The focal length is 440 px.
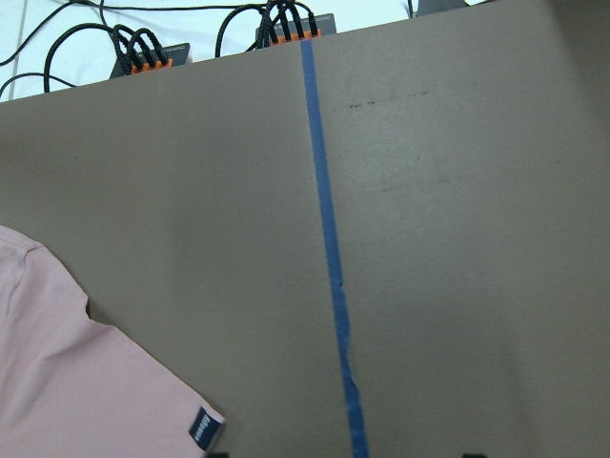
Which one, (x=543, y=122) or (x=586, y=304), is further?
(x=543, y=122)

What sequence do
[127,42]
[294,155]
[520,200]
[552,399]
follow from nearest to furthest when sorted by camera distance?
[552,399]
[520,200]
[294,155]
[127,42]

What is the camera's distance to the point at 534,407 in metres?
0.28

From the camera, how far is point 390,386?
29.2 centimetres

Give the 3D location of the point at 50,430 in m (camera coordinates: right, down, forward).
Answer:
(-0.184, 0.146, 0.316)

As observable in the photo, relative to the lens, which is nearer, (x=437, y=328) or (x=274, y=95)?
(x=437, y=328)

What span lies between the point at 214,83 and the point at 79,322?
0.755 ft

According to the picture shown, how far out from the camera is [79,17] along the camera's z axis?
60.2 centimetres

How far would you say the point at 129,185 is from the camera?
1.229 ft

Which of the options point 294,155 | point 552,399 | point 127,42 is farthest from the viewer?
point 127,42

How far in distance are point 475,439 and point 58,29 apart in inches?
26.89

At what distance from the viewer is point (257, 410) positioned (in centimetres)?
30.0

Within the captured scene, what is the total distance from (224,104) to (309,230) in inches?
5.59

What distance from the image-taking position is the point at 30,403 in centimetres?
32.4

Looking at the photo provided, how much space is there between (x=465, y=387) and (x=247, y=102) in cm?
28.1

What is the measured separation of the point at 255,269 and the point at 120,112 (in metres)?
0.20

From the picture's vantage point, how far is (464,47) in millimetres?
370

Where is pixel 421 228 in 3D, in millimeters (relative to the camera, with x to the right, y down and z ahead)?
(85, 1, 324)

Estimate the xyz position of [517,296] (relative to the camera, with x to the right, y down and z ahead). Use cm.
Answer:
(14.3, 4.7, 29.9)

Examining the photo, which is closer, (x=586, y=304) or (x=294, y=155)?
(x=586, y=304)

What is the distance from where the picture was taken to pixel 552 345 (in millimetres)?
285

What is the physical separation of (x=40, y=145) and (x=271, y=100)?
0.712 feet

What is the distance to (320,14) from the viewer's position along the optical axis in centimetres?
51.5
